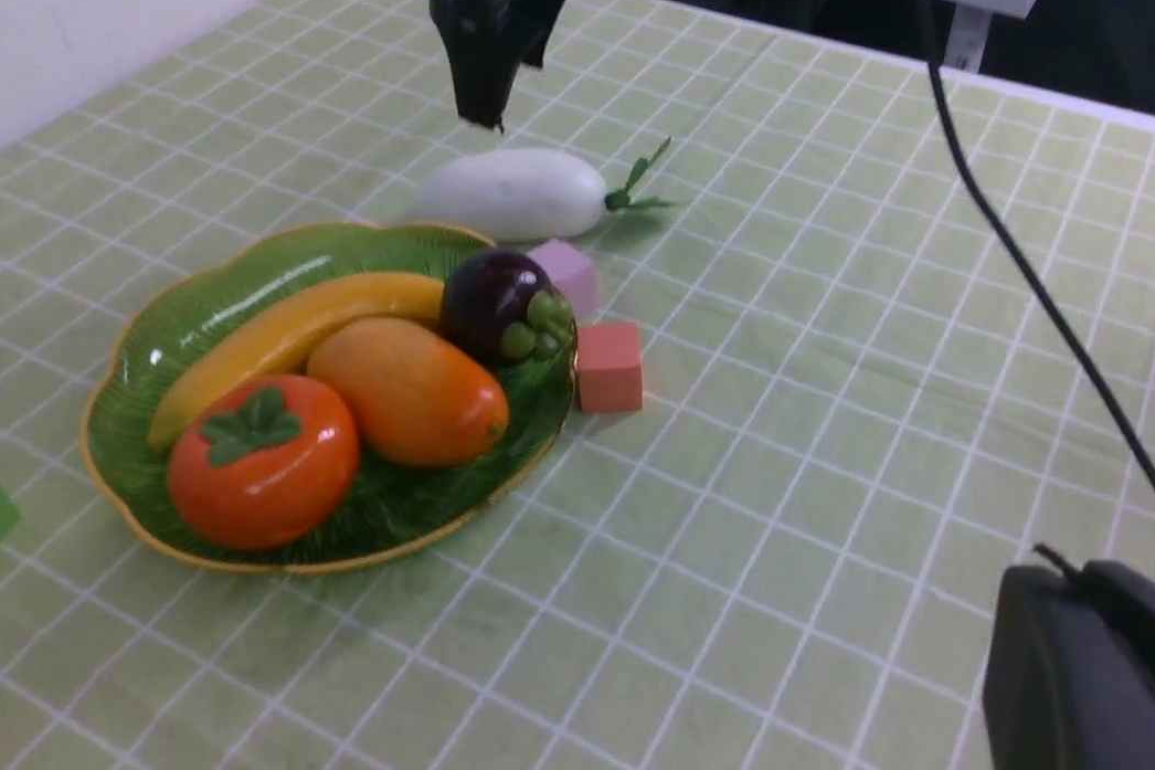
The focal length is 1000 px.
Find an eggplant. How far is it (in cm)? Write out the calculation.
Location: (506, 313)
Edge pixels: (457, 266), (548, 357)
Span in the image = sqrt((548 - 457)^2 + (357 - 266)^2) = 129 px
True span: about 6.9 cm
Depth = focal length * true span / span in the image = 1000 * 6.9 / 129 = 53.5 cm
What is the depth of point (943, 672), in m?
0.450
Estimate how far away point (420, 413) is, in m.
0.485
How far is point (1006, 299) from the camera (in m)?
0.631
